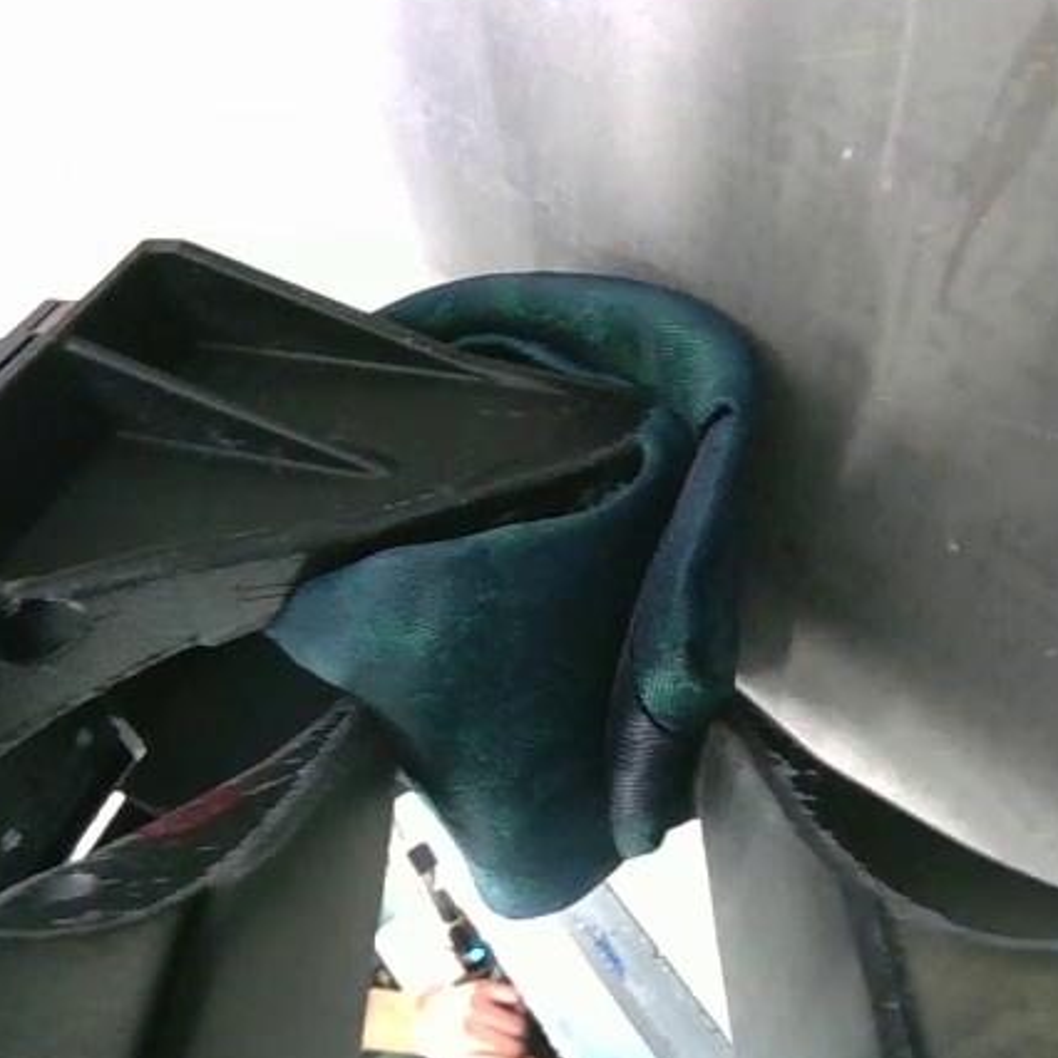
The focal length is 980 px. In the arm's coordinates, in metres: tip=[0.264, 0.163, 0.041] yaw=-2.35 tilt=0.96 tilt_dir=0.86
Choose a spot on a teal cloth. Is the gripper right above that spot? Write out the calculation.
Teal cloth: pixel (550, 659)
Going straight down, the gripper lands at: (703, 605)
Error right in the image ≈ 0.008 m, after correcting for the viewing angle (in raw pixels, the point is left of the landing spot)
Error up in the image ≈ 0.026 m, after correcting for the viewing angle (in raw pixels, the point is below the landing spot)
Image right, in the arm's axes = (cos(yaw), sin(yaw)) = (cos(-2.35), sin(-2.35)) = (-0.703, -0.711)
Image up, in the arm's axes = (-sin(yaw), cos(yaw)) = (0.711, -0.703)
Move = error right × image right + error up × image up = 0.008 × (-0.703, -0.711) + 0.026 × (0.711, -0.703) = (0.013, -0.024) m
Target = tip + move = (0.264, 0.163) + (0.013, -0.024) = (0.277, 0.139) m
Length of the move = √(0.013² + (-0.024)²) = 0.027 m
Lined up (within 0.02 m)? 0.027 ≥ 0.02, so no
